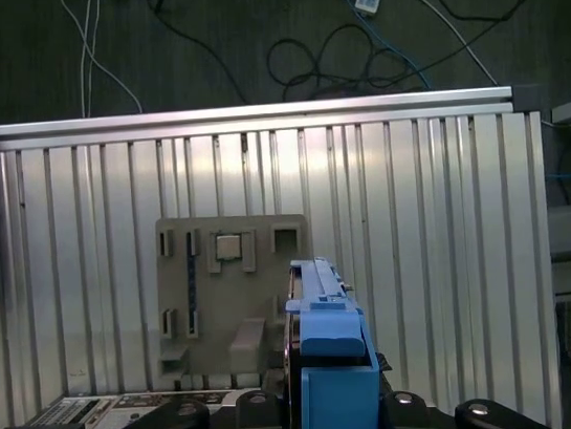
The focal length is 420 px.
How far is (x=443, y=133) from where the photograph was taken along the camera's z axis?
576 mm

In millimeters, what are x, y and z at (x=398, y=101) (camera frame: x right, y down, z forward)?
(158, -158, 575)

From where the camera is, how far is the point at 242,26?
1427 millimetres

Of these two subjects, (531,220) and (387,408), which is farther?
(531,220)

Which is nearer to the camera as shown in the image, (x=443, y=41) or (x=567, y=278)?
(x=567, y=278)

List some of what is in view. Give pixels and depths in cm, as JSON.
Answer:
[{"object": "disk", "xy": [331, 347], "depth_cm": 11.8}]

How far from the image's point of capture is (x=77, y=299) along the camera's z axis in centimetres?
59.0

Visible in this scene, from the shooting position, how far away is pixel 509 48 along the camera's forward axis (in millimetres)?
1408

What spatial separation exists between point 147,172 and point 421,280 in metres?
0.413

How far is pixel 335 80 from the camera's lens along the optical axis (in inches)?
55.97

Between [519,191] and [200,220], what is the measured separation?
1.468 feet

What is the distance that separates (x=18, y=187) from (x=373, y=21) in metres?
1.239

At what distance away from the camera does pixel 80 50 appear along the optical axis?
1442mm

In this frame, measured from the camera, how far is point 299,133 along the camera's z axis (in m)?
0.581

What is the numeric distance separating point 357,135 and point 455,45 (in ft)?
3.531

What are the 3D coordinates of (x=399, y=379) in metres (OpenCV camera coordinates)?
(0.161, 0.231, 0.580)

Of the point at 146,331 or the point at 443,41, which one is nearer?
the point at 146,331

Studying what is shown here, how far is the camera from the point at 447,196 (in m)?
0.576
